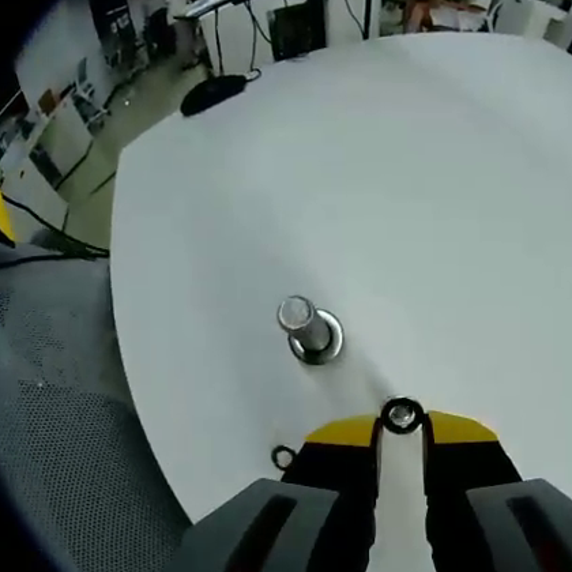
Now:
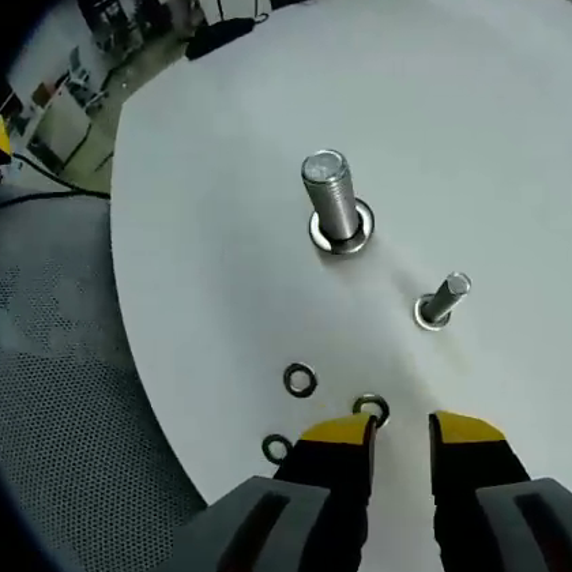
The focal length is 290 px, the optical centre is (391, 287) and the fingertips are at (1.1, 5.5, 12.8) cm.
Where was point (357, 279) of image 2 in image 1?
[332, 385]
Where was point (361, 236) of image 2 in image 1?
[333, 349]
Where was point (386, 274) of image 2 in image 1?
[360, 378]
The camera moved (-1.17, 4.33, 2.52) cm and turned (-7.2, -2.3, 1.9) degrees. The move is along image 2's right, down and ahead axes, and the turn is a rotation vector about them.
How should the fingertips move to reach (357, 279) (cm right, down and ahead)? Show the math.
Match in image 1: (332, 385)
Lens distortion: too large to triangulate
Estimated depth ≈ 16.0 cm
Right of the camera = (x − centre x) × depth ÷ focal length = (357 − 391) × 16.0 ÷ 290 = -1.9 cm
Down from the camera = (y − centre y) × depth ÷ focal length = (279 − 287) × 16.0 ÷ 290 = -0.4 cm
Offset = (right, down, depth) − fingertips = (-1.9, -0.4, 16.0) − (1.1, 5.5, 12.8) = (-3.0, -5.9, 3.2) cm
Between the fingers? no
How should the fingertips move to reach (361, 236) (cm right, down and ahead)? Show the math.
Match in image 1: (333, 349)
Lens distortion: small
Without the rotation = (333, 349) rotated by (7.2, 2.3, -1.9) degrees = (347, 313)
Parallax in y = 313 − 236 = 77 px
Pixels from centre = 313 − 287 = 26 px
Depth = (focal length × move down − pixels from centre × move ahead) ÷ parallax = (290 × 4.33 − 26 × 2.52) ÷ 77 = (1255.7 − 65.52) ÷ 77 = 1190.18 ÷ 77 = 15.5 cm
Right of the camera = (x − centre x) × depth ÷ focal length = (361 − 391) × 15.5 ÷ 290 = -1.6 cm
Down from the camera = (y − centre y) × depth ÷ focal length = (236 − 287) × 15.5 ÷ 290 = -2.7 cm
Offset = (right, down, depth) − fingertips = (-1.6, -2.7, 15.5) − (1.1, 5.5, 12.8) = (-2.7, -8.2, 2.7) cm
Between the fingers? no
